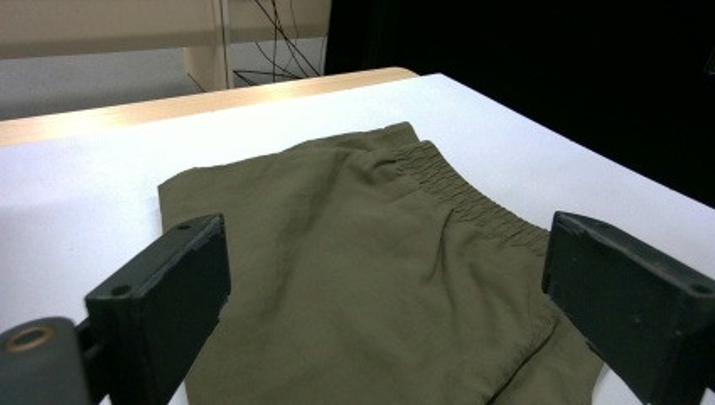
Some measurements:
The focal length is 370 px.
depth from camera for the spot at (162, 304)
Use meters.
0.063 metres
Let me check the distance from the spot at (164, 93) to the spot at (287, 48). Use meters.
0.702 metres
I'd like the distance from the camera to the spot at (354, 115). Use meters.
0.476 metres
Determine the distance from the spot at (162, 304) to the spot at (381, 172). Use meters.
0.290 metres
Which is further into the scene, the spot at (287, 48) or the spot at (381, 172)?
the spot at (287, 48)
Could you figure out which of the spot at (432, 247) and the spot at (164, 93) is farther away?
the spot at (164, 93)
